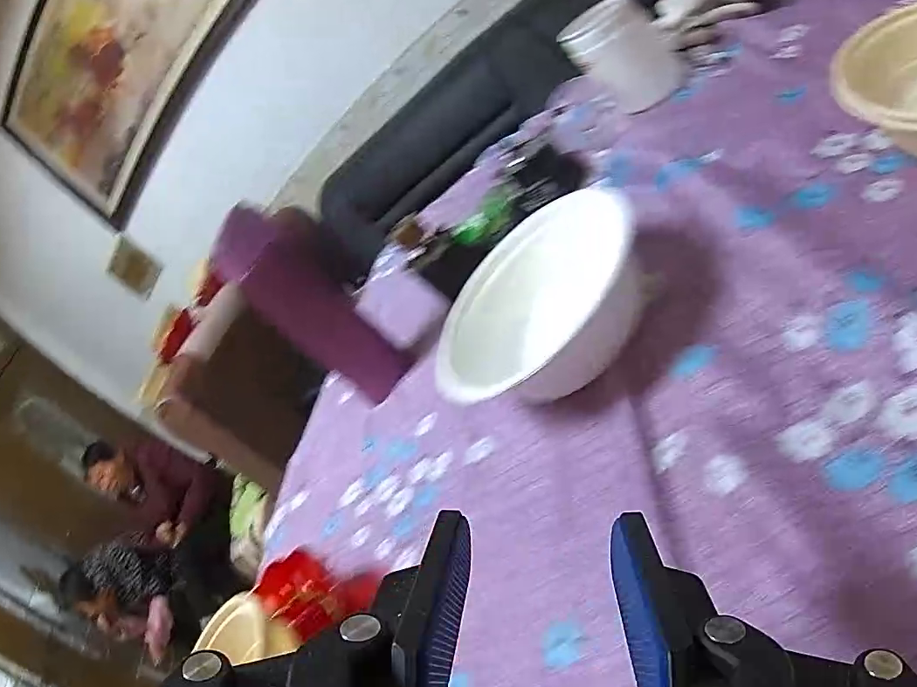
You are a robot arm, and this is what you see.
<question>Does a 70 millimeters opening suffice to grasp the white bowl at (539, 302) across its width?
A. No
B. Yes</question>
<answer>A</answer>
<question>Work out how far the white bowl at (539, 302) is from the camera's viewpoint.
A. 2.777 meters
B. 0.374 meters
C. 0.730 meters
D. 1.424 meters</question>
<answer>B</answer>
